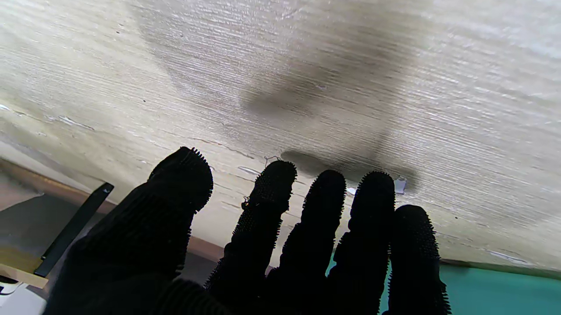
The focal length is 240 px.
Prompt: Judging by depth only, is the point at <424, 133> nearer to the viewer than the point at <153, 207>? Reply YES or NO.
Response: NO

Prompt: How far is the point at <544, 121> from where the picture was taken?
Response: approximately 7.2 centimeters

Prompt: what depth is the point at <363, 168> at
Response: approximately 12.4 centimeters

